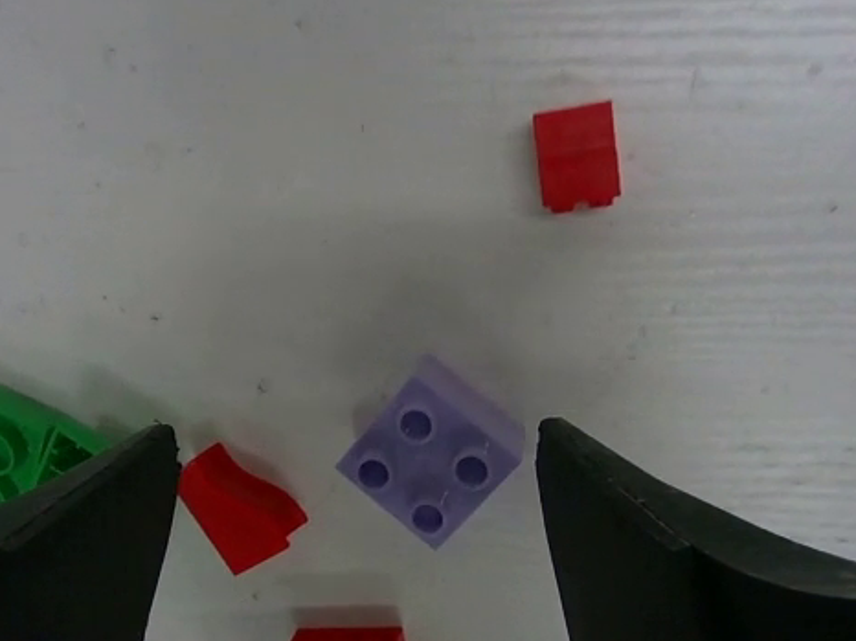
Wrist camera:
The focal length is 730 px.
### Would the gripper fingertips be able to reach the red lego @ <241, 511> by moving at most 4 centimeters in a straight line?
No

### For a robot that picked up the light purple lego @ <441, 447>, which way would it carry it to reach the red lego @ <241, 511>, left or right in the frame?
Left

